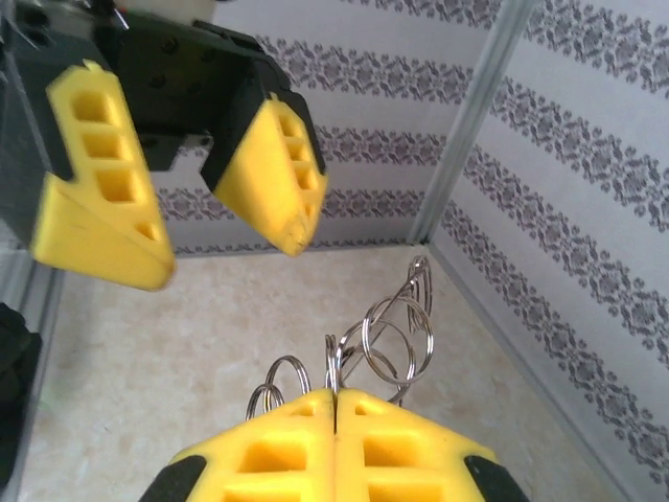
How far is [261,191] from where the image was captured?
17.9 cm

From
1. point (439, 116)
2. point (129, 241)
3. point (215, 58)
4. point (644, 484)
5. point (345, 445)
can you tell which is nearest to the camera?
point (345, 445)

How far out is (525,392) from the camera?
2.191 feet

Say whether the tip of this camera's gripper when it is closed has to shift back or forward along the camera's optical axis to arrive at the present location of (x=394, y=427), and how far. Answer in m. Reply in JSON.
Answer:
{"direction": "back", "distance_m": 0.020}

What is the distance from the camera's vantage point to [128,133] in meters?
0.119

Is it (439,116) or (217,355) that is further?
(439,116)

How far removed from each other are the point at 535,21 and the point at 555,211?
320mm

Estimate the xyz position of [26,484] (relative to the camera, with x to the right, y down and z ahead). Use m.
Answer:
(-0.326, 0.243, 0.432)

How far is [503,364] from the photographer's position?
0.707 metres

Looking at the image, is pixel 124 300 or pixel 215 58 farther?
pixel 124 300

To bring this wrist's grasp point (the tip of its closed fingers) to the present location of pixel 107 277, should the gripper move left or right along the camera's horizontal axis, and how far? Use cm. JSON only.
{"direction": "left", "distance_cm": 6.7}

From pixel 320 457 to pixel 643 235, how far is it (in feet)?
2.115

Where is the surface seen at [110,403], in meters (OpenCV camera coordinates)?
(-0.284, 0.187, 0.516)

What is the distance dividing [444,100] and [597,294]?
0.435m

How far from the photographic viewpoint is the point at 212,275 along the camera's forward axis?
0.727 metres

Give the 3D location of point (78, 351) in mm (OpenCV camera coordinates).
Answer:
(-352, 133, 560)

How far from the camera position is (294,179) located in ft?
0.549

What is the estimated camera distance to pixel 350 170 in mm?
826

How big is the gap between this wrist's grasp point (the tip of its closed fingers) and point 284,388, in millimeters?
518

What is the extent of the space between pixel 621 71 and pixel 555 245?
0.264m

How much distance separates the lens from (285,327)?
2.203ft

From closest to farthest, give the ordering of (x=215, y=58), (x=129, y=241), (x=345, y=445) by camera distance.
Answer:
(x=345, y=445) < (x=129, y=241) < (x=215, y=58)

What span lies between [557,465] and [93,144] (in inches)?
26.99

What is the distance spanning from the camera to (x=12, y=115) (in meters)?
0.106

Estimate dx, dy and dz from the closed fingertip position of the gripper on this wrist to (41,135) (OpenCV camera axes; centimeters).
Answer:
(-7.4, -6.5, 0.8)

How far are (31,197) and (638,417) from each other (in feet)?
2.360
